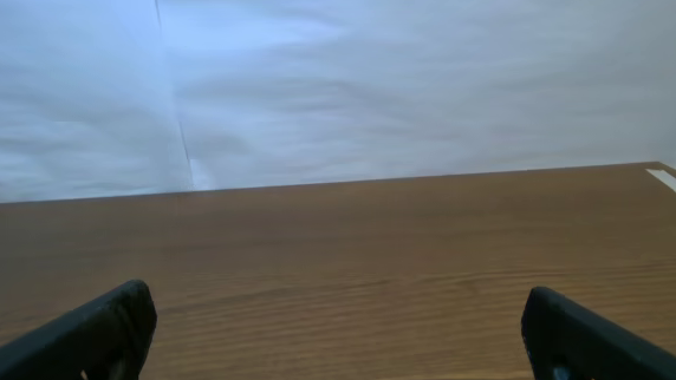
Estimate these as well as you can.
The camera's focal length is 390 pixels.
(1) Find the distance between pixel (418, 59) and the camera.
Solution: 57.0 cm
(2) Is the distance from the camera to pixel (49, 374) greater than the distance to pixel (18, 166)?
Solution: no
(3) How far from pixel (418, 59) is pixel (306, 273)?
Solution: 35.2 cm
(4) Is pixel (157, 64) nearer to the camera than pixel (306, 273), or the other way round?
Solution: pixel (306, 273)
(5) Which is further into the scene, pixel (247, 165) or pixel (287, 310)?
Solution: pixel (247, 165)
(6) Pixel (49, 374) from pixel (247, 165), distance?
Solution: 58.8 cm
